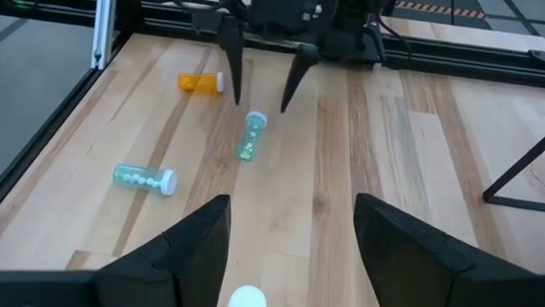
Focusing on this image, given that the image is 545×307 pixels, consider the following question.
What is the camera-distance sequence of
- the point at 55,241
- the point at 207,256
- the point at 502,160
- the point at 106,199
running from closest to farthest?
the point at 207,256, the point at 55,241, the point at 106,199, the point at 502,160

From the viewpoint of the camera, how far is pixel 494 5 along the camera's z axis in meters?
2.79

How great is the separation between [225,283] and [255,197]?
9.6cm

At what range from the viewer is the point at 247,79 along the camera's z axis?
1.577 feet

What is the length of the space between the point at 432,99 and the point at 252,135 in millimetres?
288

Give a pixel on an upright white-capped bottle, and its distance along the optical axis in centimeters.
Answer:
[247, 305], 22.0 centimeters

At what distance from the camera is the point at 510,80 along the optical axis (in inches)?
20.89

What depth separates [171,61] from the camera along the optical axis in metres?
0.49

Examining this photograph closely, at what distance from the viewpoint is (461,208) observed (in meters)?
0.36

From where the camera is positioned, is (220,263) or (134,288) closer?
(134,288)

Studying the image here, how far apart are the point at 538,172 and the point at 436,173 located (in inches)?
5.51

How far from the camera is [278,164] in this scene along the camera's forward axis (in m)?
0.38

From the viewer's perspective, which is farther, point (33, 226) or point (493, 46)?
point (493, 46)

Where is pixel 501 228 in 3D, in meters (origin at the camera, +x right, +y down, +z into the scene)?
(0.249, 0.082, 0.351)

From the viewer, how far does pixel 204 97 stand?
44.7 centimetres

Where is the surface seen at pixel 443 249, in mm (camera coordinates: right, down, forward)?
(36, 20, 67)

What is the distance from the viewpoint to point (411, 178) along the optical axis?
0.39m

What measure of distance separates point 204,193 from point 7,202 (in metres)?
0.20
